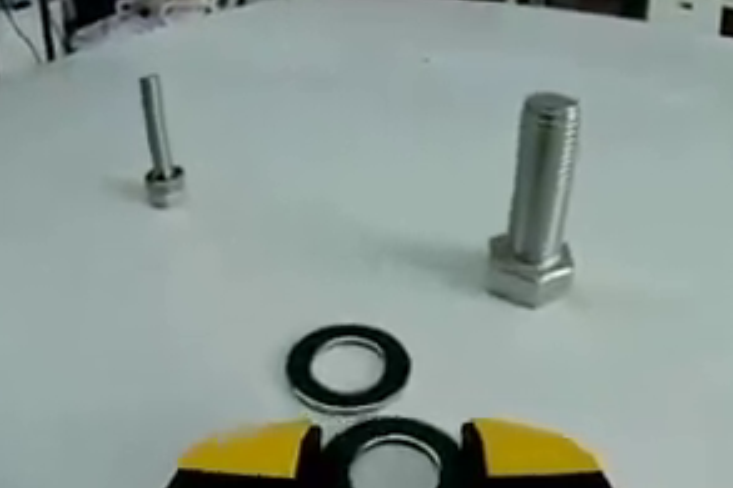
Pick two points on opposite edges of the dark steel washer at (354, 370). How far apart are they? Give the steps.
True span ≈ 3.3 cm
Endpoints: (286, 370), (409, 370)
Span in pixels = 409 − 286 = 123 px
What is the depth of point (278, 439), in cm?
9.6
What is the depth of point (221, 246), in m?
0.196
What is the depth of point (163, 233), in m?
0.204
